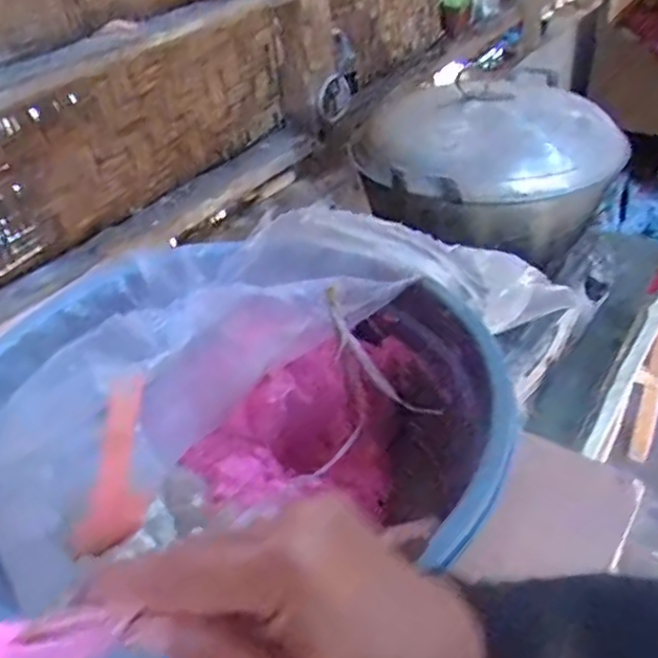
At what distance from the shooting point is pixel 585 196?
1005mm

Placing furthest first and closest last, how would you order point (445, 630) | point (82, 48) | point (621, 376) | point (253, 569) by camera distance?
1. point (621, 376)
2. point (82, 48)
3. point (445, 630)
4. point (253, 569)

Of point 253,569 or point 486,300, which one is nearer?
point 253,569

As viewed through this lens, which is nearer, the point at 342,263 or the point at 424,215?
the point at 342,263

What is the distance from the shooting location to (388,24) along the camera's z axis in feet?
5.27

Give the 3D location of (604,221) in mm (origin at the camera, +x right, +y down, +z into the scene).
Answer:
(878, -343, 2152)

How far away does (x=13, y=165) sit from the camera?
0.98 metres

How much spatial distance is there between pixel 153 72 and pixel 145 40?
0.07 metres

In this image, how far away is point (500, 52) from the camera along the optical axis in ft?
6.56

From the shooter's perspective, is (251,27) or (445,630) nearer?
(445,630)

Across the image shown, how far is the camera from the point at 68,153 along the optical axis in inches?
40.79

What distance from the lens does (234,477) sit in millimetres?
569

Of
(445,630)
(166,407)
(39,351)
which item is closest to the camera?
(445,630)

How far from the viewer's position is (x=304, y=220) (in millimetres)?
586

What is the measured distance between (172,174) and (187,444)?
2.704 feet

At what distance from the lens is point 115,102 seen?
1.08m

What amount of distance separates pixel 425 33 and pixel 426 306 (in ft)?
4.71

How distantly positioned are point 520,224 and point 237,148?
601 millimetres

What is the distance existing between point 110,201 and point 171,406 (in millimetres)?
722

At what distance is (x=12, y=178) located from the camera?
3.206ft

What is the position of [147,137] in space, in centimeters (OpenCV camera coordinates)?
(-31.7, -33.4, 117.6)

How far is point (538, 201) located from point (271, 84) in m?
0.62

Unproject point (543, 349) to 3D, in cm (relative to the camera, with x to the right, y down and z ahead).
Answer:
(34.1, 3.2, 107.2)
